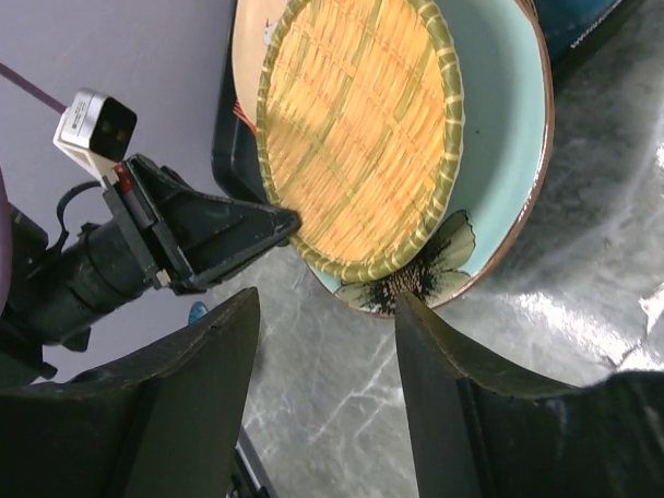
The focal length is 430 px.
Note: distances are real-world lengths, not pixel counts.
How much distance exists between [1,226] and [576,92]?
0.333 metres

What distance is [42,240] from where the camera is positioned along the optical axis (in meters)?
0.292

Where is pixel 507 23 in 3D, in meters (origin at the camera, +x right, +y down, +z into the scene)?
(0.074, -0.095, 0.176)

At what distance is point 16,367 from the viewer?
28.7 centimetres

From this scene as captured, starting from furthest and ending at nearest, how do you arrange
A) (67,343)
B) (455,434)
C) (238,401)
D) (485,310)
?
(67,343), (485,310), (238,401), (455,434)

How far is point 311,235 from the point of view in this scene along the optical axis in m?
0.293

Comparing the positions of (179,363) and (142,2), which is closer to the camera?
(179,363)

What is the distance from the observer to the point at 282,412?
493mm

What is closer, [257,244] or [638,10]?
[638,10]

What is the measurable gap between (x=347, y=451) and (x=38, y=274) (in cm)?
28.9

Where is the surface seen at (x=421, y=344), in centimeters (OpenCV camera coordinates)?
(2.0, 2.1, 9.6)

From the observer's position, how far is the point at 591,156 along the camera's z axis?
208mm

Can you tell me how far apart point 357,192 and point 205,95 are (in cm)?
39.8

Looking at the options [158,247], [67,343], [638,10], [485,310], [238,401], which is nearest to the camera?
[238,401]

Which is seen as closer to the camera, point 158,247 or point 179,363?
point 179,363

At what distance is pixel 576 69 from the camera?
212mm

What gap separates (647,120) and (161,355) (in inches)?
8.58

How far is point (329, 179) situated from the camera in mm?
280

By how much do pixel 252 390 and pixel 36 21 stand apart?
48.4 centimetres

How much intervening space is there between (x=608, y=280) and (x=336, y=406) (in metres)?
0.271

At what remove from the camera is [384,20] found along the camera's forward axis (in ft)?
0.710

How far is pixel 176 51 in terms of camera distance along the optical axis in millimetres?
529

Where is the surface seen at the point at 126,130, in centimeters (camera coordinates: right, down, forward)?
(-15.3, -8.8, 31.8)
